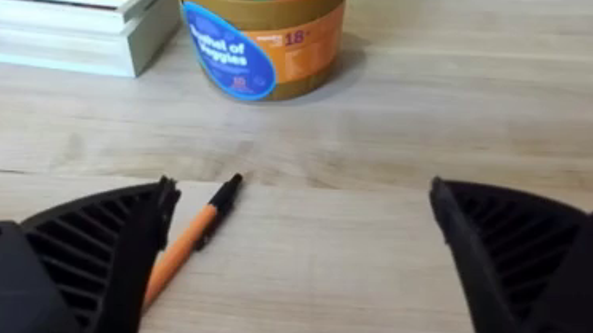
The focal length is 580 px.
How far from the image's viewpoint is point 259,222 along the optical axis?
381 millimetres

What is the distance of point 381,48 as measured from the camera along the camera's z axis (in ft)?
1.749

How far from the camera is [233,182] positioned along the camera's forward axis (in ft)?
1.304

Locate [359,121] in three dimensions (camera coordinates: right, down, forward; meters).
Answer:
(0.049, -0.035, 0.456)

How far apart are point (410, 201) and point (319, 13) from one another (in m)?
0.151

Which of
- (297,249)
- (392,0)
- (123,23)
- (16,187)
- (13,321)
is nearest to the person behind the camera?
(13,321)

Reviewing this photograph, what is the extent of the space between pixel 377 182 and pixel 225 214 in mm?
107

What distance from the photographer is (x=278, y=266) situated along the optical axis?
1.167ft

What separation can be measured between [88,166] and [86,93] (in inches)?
3.67

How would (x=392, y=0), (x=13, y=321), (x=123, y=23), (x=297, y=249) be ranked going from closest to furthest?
(x=13, y=321) → (x=297, y=249) → (x=123, y=23) → (x=392, y=0)

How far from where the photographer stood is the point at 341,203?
394 millimetres

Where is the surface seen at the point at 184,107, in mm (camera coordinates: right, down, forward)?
(-91, -48, 471)

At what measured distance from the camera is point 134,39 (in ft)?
1.613

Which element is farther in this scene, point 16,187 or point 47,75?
point 47,75

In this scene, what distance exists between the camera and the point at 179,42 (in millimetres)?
545

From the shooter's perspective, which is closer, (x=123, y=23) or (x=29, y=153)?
(x=29, y=153)

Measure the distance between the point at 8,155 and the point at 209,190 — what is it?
157mm

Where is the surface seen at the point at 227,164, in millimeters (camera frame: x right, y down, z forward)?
(-50, -1, 421)

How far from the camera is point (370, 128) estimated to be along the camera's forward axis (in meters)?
0.450

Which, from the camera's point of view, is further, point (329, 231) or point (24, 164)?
point (24, 164)

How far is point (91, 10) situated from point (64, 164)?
0.150 m

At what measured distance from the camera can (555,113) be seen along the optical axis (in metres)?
0.461

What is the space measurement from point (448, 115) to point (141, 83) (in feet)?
0.844
